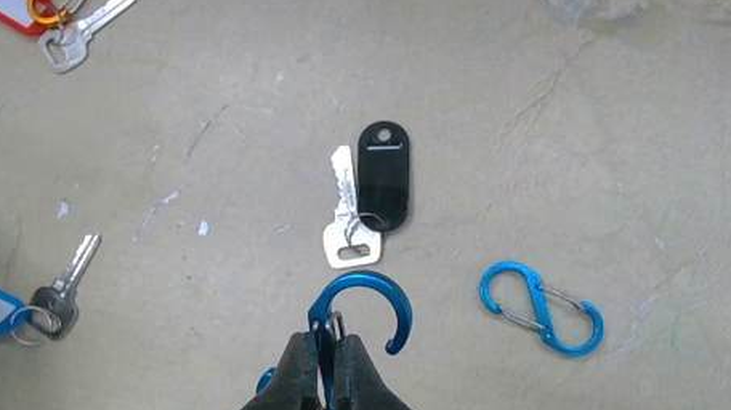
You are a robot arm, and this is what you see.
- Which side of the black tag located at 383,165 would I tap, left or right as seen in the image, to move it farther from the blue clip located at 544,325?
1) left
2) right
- 2
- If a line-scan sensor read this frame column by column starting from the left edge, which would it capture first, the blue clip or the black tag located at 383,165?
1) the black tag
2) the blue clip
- 1
